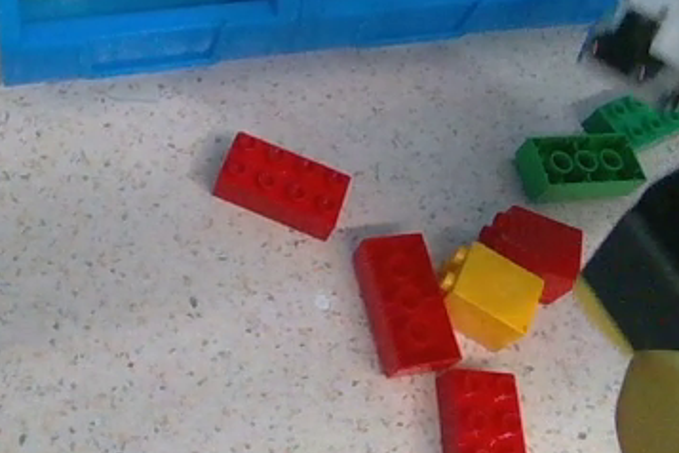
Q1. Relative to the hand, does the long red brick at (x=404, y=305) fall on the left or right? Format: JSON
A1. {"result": "right"}

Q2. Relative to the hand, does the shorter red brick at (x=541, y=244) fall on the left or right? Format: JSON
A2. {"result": "right"}

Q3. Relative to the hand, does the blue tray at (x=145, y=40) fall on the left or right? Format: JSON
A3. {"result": "left"}

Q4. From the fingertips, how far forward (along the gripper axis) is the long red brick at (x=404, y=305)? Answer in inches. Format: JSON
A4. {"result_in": 8}

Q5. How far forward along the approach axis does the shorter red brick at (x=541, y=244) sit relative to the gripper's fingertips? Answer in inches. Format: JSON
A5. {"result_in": 9}

